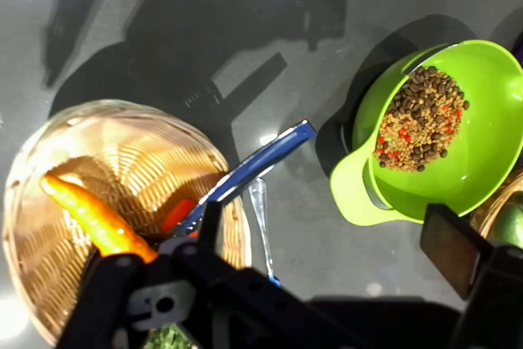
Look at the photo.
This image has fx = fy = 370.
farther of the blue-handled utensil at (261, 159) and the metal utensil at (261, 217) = metal utensil
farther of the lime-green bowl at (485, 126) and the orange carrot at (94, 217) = lime-green bowl
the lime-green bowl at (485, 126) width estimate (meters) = 0.186
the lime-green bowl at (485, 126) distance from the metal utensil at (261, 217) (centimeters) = 27.9
